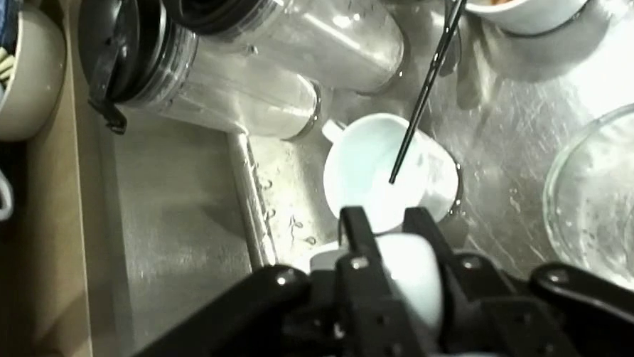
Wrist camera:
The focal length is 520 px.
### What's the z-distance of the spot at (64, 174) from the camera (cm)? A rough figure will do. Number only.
44

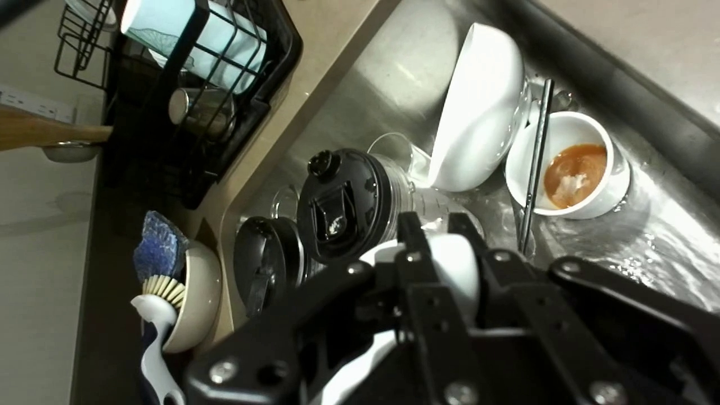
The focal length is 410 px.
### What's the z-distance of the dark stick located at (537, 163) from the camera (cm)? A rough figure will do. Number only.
36

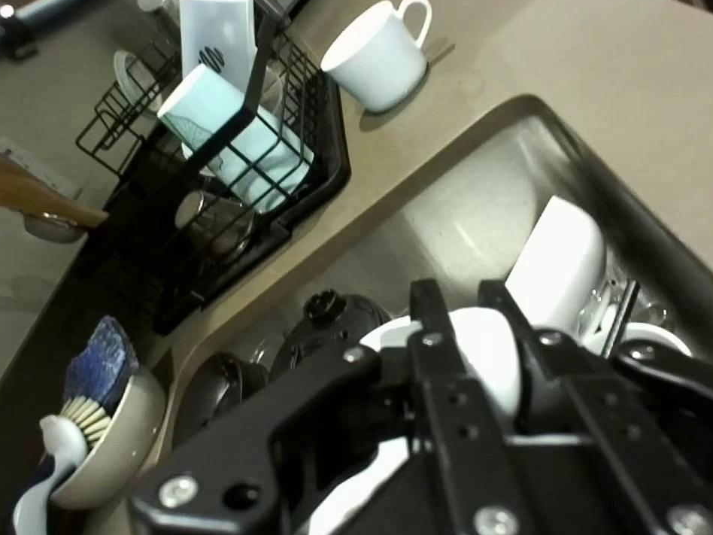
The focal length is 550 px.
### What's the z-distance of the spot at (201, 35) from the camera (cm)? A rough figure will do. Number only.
54

